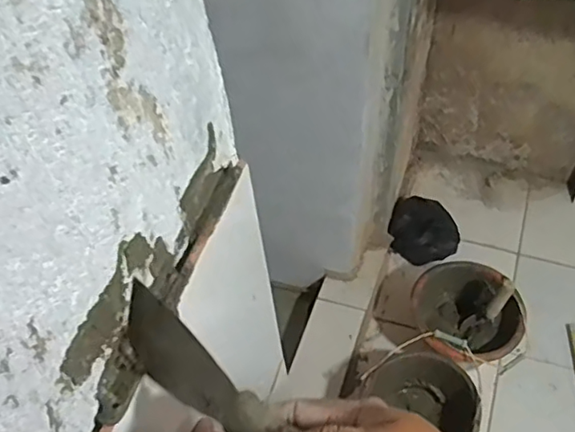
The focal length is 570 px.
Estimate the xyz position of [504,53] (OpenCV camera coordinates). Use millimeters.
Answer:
(652, -478, 1657)

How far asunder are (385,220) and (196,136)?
132.6cm

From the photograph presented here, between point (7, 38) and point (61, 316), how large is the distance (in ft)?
0.441

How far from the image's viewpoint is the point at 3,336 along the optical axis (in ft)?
0.912

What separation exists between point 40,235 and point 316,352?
1233mm

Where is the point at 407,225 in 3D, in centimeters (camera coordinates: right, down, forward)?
(37.6, 3.2, 169.7)

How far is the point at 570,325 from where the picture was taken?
4.917 ft

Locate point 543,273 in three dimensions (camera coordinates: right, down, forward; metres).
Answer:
(0.811, 0.180, 1.661)

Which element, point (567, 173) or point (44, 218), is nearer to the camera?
point (44, 218)

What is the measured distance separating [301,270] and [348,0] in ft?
3.200

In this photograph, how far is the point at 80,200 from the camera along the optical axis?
31.6cm

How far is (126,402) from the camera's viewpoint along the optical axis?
1.177ft

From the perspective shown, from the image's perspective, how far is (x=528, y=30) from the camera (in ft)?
5.154

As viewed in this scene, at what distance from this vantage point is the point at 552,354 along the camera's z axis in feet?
4.825

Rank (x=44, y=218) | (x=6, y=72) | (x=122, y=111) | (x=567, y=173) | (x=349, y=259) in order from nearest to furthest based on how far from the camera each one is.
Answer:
1. (x=6, y=72)
2. (x=44, y=218)
3. (x=122, y=111)
4. (x=349, y=259)
5. (x=567, y=173)

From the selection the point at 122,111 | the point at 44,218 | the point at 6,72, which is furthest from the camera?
the point at 122,111

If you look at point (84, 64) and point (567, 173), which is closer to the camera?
point (84, 64)

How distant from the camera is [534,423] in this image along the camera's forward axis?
50.54 inches

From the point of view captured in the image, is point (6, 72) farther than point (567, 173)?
No

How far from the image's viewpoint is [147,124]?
0.366m

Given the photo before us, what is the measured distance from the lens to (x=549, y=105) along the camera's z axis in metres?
1.719

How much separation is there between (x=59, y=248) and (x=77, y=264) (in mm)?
19

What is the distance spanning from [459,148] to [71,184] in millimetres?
1806
